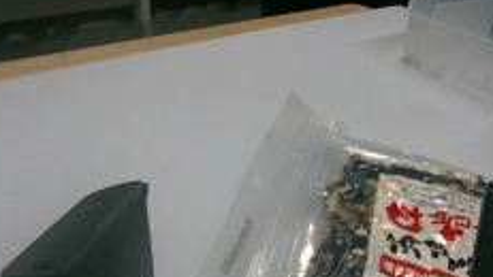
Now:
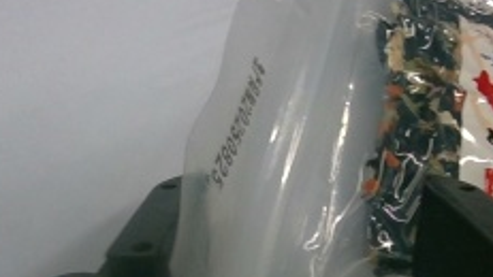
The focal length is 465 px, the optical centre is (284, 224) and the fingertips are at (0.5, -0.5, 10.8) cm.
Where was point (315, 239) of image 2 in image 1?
out of view
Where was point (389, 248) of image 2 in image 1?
out of view
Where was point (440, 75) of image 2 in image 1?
[360, 209]
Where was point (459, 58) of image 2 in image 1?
[375, 198]
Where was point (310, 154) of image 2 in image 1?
[279, 260]
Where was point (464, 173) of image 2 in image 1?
[369, 258]
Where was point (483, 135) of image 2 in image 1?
[383, 237]
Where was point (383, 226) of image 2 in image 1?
out of view
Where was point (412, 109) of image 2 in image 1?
[341, 230]
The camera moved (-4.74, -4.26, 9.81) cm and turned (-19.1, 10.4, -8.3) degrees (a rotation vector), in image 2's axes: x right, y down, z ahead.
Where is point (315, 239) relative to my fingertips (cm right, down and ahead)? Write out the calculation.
Same point in image 1: out of view, so can't triangulate
Depth by eye ≈ 10.4 cm
Right of the camera = (x - centre x) * depth / focal length = (315 - 284) * 10.4 / 465 = 0.7 cm
Down from the camera = (y - centre y) * depth / focal length = (239 - 224) * 10.4 / 465 = 0.3 cm
Offset = (right, down, depth) - fingertips = (0.7, 0.3, 10.4) - (0.5, -0.5, 10.8) = (0.2, 0.8, -0.4) cm
Would the fingertips close on that exact spot? yes
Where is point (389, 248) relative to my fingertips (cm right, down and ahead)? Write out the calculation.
Same point in image 1: out of view, so can't triangulate
Depth by eye ≈ 10.8 cm
Right of the camera = (x - centre x) * depth / focal length = (389 - 284) * 10.8 / 465 = 2.4 cm
Down from the camera = (y - centre y) * depth / focal length = (248 - 224) * 10.8 / 465 = 0.6 cm
Offset = (right, down, depth) - fingertips = (2.4, 0.6, 10.8) - (0.5, -0.5, 10.8) = (1.9, 1.1, 0.0) cm
Would the fingertips close on that exact spot? yes
